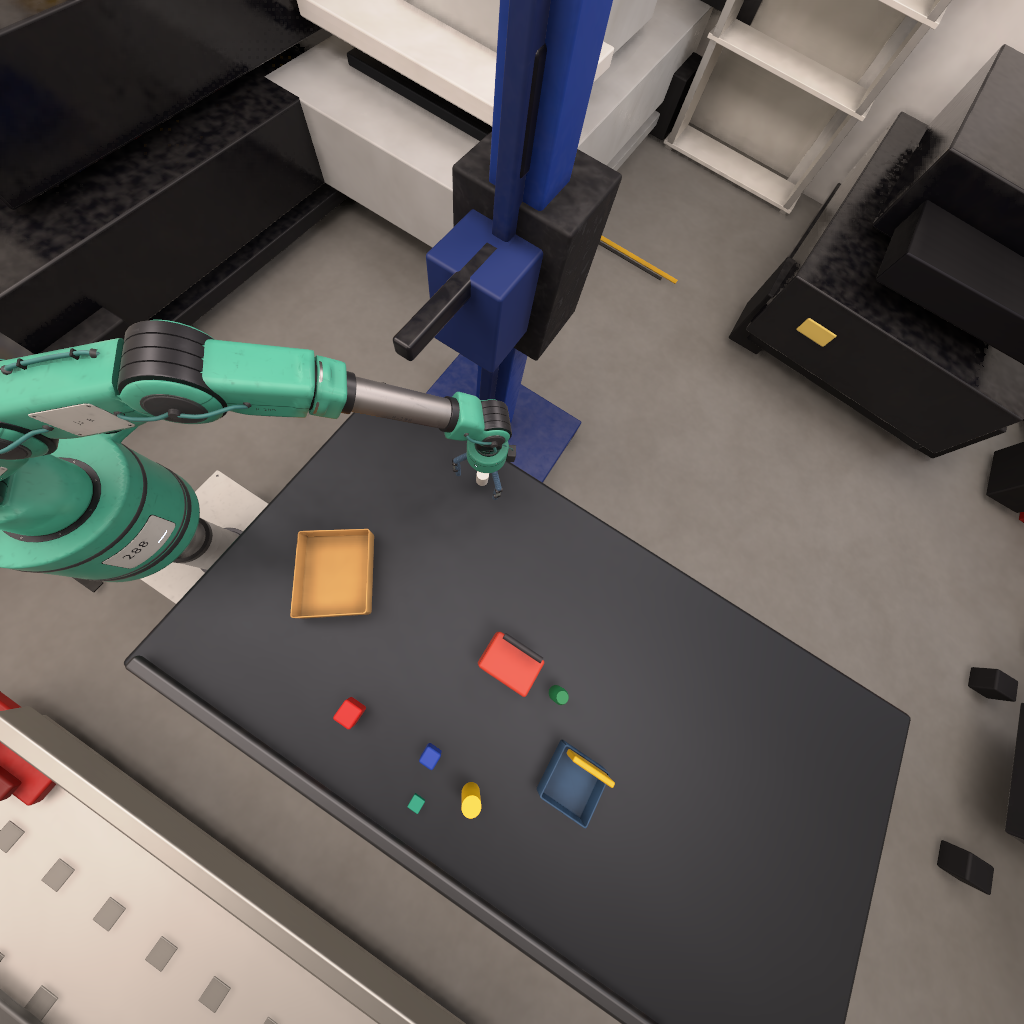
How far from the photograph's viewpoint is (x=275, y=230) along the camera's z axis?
2196mm

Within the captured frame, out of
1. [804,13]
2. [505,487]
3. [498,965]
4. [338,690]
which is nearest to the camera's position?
[338,690]

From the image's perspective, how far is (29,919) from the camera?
128.8 centimetres

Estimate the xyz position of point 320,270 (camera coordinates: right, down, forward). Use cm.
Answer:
(-116.8, -147.2, 234.8)

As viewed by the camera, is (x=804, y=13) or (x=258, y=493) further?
(x=804, y=13)

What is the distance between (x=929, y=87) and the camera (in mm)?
2450

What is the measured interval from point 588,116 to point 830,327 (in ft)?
5.801

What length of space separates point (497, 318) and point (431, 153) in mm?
1646

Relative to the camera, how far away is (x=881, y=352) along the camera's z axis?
2.014 meters

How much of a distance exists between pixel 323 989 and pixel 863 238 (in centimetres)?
417.4

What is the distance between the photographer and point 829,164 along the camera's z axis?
9.666 ft

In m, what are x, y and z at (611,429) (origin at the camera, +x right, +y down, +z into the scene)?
(0.588, -0.488, 2.276)

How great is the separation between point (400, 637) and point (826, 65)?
4510mm

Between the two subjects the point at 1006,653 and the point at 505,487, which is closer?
the point at 505,487

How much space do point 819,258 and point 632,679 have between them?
7.975ft

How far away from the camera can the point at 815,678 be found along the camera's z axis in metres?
1.123

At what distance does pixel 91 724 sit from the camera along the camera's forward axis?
61.61 inches

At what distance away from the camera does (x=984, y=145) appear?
5.827 feet

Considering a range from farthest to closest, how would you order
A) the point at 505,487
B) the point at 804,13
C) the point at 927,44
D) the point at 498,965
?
the point at 804,13
the point at 927,44
the point at 498,965
the point at 505,487

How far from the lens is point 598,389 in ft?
7.702

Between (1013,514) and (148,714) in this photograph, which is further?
(1013,514)

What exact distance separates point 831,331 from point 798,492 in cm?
88.8

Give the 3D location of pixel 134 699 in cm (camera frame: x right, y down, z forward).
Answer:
(-157.6, 78.3, 160.7)
